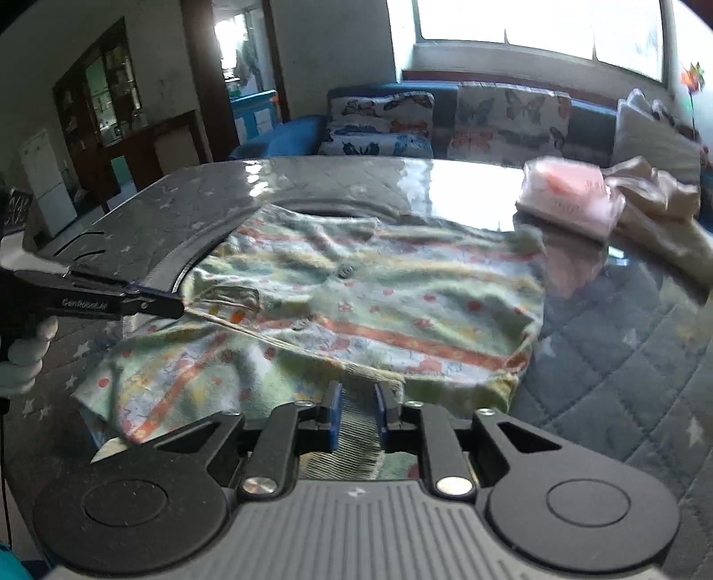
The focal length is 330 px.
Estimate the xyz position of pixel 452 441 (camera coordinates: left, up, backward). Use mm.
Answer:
(-22, -31, -72)

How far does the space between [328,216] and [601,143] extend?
1801 millimetres

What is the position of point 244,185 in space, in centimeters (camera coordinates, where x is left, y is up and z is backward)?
(20.2, 21.8, -53.7)

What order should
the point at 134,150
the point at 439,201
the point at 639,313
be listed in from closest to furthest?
the point at 639,313, the point at 439,201, the point at 134,150

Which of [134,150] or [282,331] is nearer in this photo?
[282,331]

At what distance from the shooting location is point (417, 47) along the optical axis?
190.6 cm

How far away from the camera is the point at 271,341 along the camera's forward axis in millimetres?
216

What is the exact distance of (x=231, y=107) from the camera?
2444mm

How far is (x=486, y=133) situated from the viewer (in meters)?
1.464

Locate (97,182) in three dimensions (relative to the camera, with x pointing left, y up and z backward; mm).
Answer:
(3306, 1596, -3002)

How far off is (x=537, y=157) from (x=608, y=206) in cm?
145.3

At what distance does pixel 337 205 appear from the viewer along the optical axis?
417mm

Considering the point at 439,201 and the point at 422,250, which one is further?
the point at 439,201

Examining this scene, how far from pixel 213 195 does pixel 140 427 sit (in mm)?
474

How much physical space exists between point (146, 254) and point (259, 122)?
138.87 inches

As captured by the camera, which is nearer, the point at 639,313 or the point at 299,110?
the point at 639,313

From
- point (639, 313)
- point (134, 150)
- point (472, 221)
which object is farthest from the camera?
point (134, 150)

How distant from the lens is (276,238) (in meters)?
0.367

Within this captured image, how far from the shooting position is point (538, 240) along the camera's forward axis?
27.4 cm

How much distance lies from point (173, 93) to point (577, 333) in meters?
3.333

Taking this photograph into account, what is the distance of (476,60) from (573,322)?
2.513m

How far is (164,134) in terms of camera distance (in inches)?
94.04

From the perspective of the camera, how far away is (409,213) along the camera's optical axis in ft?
1.236
